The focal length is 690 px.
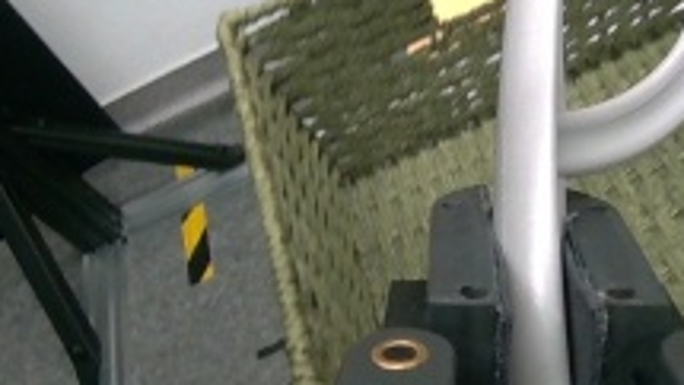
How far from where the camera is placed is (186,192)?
4.651 ft

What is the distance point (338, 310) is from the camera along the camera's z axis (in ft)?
0.844

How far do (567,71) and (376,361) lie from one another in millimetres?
324

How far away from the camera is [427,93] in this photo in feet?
1.159

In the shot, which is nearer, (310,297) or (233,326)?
(310,297)

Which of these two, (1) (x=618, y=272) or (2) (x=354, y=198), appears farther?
(2) (x=354, y=198)

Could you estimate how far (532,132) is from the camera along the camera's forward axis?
100 mm

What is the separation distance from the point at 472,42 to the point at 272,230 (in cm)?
17.0

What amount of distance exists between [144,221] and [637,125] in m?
1.373

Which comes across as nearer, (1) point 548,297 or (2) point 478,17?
(1) point 548,297

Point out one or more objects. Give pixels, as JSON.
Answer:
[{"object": "hanger", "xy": [536, 97]}]

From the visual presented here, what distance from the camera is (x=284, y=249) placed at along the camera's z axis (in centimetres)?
21.9

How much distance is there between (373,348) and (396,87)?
0.284 meters

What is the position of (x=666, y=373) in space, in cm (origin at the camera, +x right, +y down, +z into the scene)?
(3.3, 1.9, 6.6)

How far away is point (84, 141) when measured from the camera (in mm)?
1271

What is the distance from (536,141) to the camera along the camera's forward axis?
0.098m

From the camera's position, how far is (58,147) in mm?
1264

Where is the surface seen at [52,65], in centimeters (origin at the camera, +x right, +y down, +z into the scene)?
(-46.2, -20.6, 120.9)
